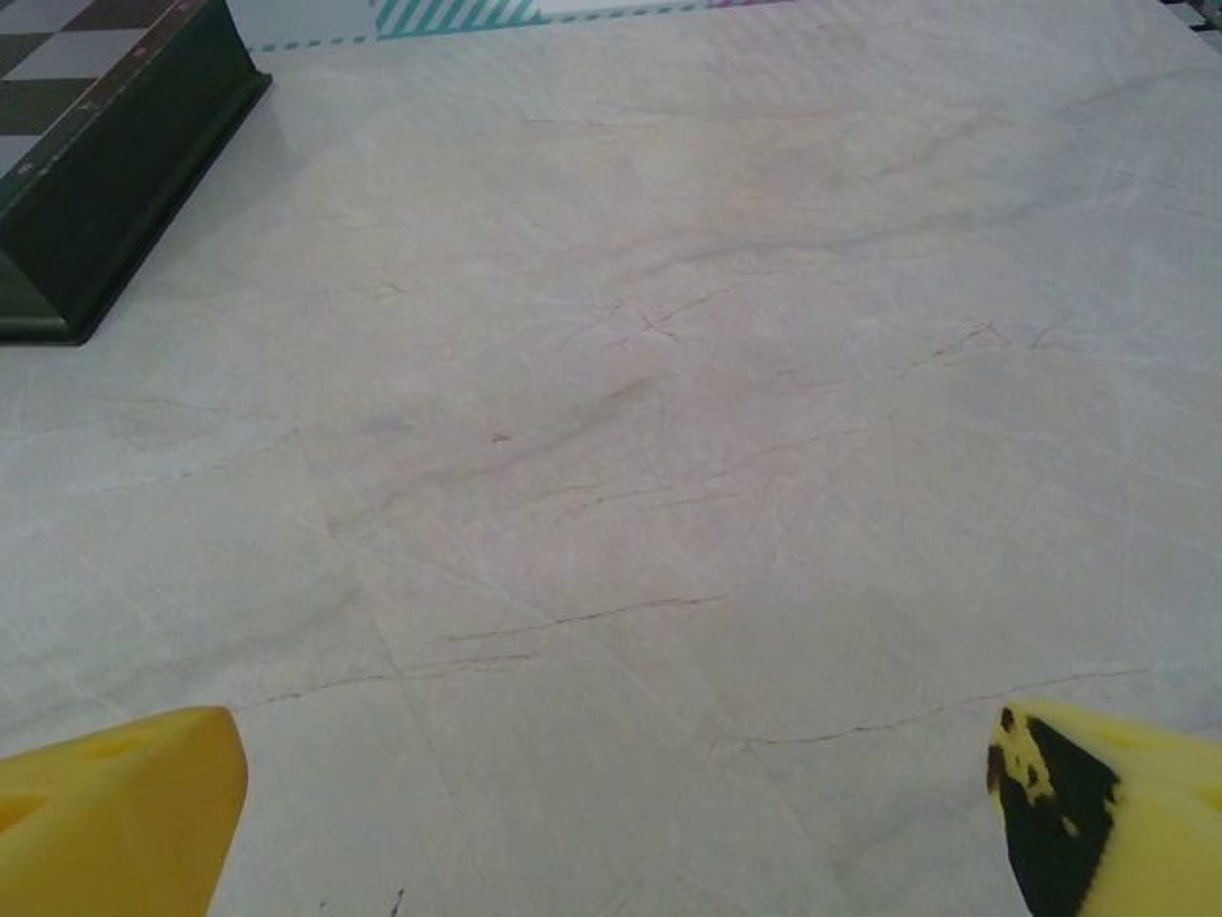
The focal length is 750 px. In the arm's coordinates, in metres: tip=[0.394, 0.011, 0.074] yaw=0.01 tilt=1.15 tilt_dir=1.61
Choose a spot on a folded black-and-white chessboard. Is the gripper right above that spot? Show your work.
Folded black-and-white chessboard: at (94, 153)
Where the gripper would land: (633, 858)
Error right in the image ≈ -0.175 m
Error up in the image ≈ 0.209 m
Image right, in the arm's axes = (cos(yaw), sin(yaw)) = (cos(0.01), sin(0.01)) = (1.000, 0.010)
Image up, in the arm's axes = (-sin(yaw), cos(yaw)) = (-0.010, 1.000)
Move = error right · image right + error up · image up = -0.175 · (1.000, 0.010) + 0.209 · (-0.010, 1.000) = (-0.177, 0.207) m
Goal = tip + move = (0.394, 0.011) + (-0.177, 0.207) = (0.217, 0.218) m
Length of the move = √((-0.177)² + 0.207²) = 0.272 m
Lined up (within 0.02 m)? 0.272 ≥ 0.02, so no
